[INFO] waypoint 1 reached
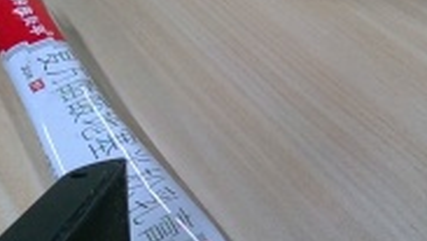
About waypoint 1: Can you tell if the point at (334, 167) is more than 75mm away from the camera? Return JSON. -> {"answer": true}
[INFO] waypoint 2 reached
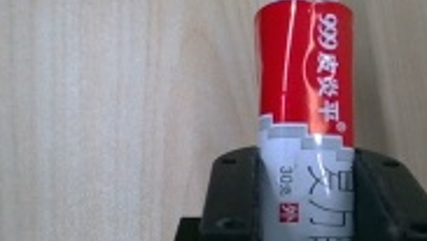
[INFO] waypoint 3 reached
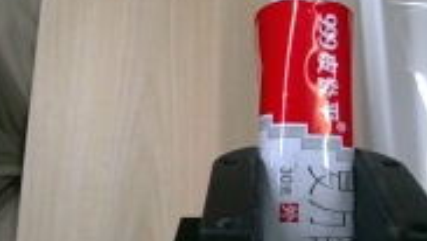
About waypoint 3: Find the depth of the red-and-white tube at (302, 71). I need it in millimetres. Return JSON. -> {"answer_mm": 96}
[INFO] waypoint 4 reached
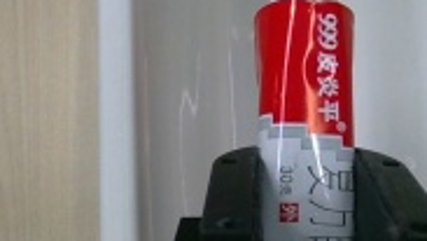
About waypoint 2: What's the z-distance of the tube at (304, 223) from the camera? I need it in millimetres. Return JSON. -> {"answer_mm": 81}
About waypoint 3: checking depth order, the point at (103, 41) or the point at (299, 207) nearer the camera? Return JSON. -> {"answer": "point at (299, 207)"}
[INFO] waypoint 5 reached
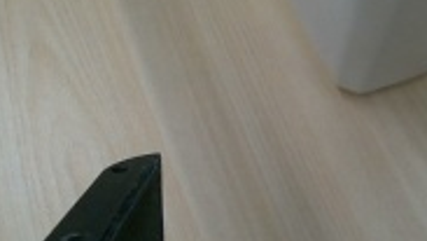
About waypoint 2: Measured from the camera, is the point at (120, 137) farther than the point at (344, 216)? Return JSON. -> {"answer": true}
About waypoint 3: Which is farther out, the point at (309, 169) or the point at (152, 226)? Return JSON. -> {"answer": "point at (152, 226)"}
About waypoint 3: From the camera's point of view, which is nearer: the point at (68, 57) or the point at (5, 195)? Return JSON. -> {"answer": "point at (68, 57)"}
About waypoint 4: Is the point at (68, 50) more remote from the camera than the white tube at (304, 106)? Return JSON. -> {"answer": true}
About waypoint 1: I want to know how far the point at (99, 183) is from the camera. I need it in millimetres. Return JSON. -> {"answer_mm": 83}
